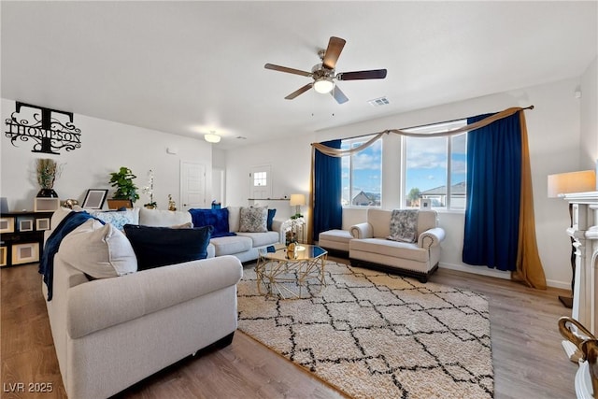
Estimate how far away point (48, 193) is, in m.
3.971
